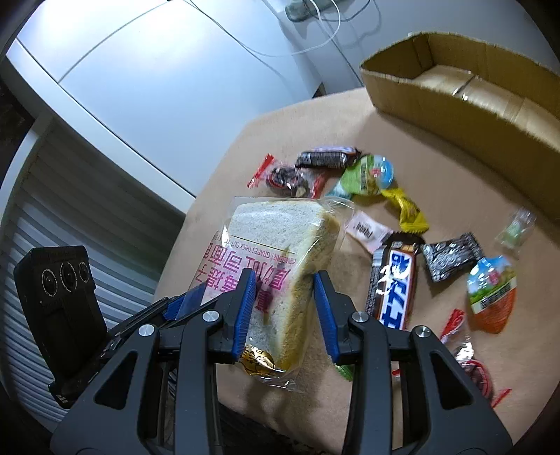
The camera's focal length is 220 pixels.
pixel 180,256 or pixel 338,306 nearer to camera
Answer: pixel 338,306
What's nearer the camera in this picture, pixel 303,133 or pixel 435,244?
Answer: pixel 435,244
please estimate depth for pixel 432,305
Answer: around 10.7 cm
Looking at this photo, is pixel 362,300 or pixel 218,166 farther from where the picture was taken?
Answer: pixel 218,166
